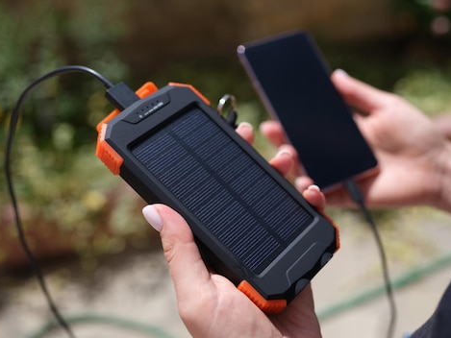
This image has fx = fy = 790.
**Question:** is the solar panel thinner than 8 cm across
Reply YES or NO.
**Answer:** YES

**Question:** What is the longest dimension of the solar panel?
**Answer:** 9.5 cm

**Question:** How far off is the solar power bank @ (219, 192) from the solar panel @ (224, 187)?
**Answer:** 0.5 cm

